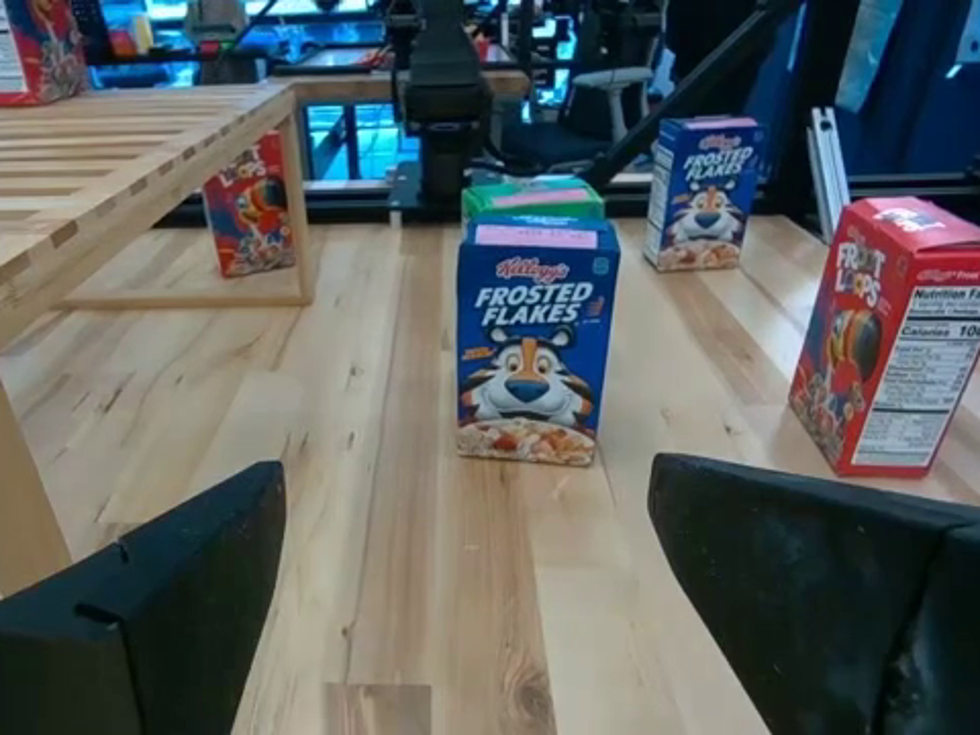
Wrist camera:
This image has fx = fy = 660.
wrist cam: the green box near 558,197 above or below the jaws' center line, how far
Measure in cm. up by 2.2cm
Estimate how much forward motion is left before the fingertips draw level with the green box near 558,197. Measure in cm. 27.9cm
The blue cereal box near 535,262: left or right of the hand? right
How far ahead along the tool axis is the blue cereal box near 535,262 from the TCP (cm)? 21.7cm
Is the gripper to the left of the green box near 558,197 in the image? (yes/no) yes
